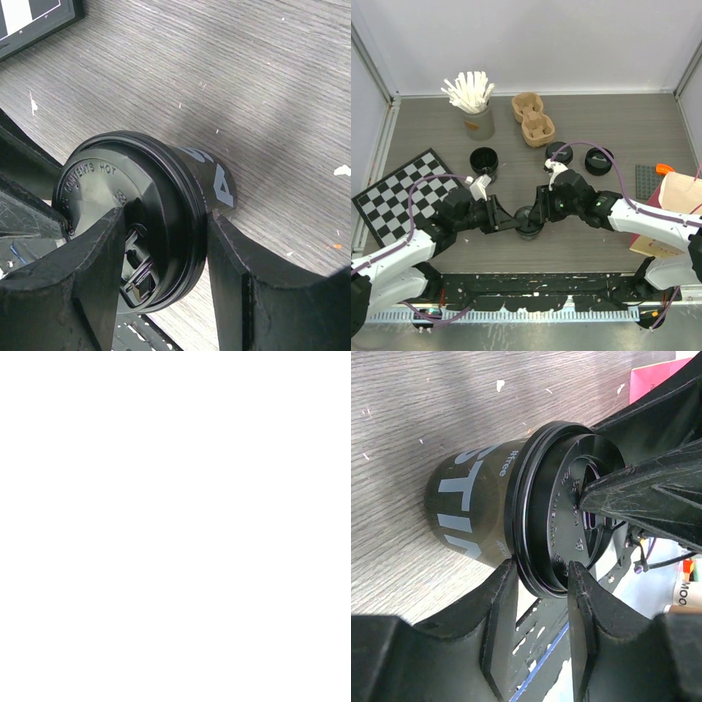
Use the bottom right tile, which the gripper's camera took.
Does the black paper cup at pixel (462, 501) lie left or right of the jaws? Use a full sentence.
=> From the hand's current position, the black paper cup at pixel (462, 501) is to the left.
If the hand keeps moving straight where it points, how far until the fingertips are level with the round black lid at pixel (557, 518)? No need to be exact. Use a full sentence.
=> Depth-wise, along the approach, the round black lid at pixel (557, 518) lies in front of the fingers by 1 cm.
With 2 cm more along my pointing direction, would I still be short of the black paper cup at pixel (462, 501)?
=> yes
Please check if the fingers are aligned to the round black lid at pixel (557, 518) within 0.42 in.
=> no
